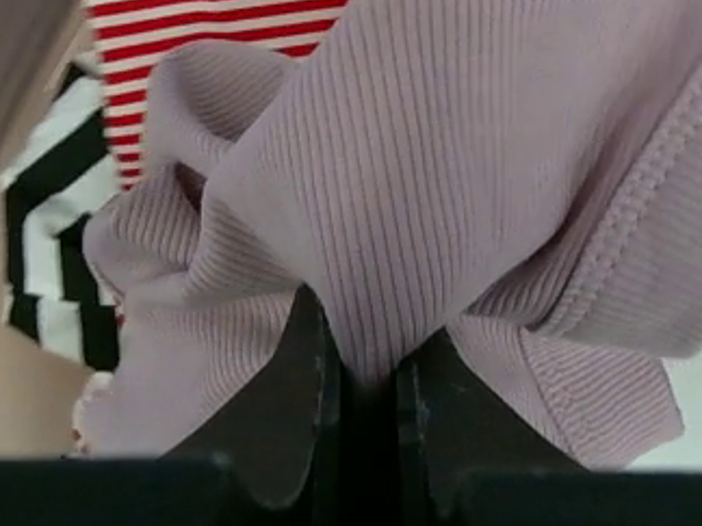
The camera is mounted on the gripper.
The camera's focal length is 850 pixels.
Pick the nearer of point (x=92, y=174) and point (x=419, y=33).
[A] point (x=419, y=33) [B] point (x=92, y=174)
[A]
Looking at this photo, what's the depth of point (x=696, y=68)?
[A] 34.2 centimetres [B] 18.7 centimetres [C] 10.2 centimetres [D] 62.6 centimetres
[C]
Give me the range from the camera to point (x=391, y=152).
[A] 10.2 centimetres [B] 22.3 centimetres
[A]
